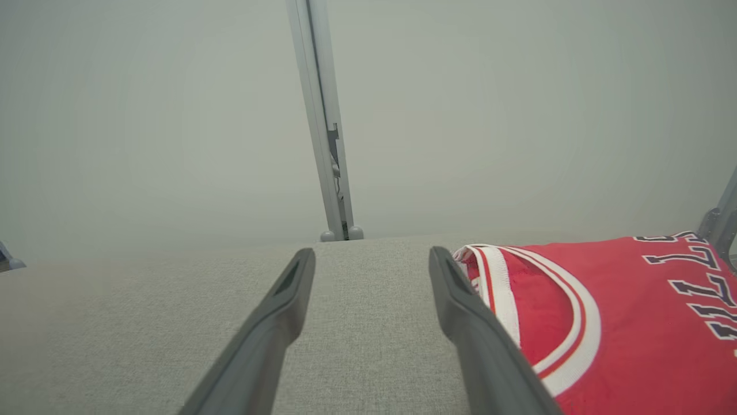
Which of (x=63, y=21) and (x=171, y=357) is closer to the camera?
(x=171, y=357)

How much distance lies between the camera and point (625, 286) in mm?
189

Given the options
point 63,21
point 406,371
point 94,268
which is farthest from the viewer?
point 63,21

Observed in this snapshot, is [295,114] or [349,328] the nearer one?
[349,328]

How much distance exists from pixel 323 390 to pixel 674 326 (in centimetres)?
23.5

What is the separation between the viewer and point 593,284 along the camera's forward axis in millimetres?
194

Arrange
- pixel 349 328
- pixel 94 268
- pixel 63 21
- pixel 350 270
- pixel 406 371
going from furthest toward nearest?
pixel 63 21 → pixel 94 268 → pixel 350 270 → pixel 349 328 → pixel 406 371

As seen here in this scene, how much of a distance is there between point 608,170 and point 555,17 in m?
0.37

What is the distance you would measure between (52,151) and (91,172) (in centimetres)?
10.2

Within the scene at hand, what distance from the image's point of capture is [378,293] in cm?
30.6

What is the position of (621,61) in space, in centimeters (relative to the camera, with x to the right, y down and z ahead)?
(53.1, -34.7, 56.6)

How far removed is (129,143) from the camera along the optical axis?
64.7cm

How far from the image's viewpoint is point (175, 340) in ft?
0.86

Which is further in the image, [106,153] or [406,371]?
[106,153]

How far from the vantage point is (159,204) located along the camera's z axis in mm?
708

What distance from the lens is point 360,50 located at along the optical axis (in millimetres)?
575

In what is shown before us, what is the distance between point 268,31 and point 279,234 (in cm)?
44.9

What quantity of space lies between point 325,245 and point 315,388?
0.23m

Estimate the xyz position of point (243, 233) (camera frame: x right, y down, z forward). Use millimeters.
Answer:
(-327, 16, 741)

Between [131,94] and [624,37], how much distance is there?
104.8cm

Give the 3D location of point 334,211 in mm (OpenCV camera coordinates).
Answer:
(-85, -40, 720)

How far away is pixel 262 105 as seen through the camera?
0.61 m

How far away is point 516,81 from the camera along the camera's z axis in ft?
1.93
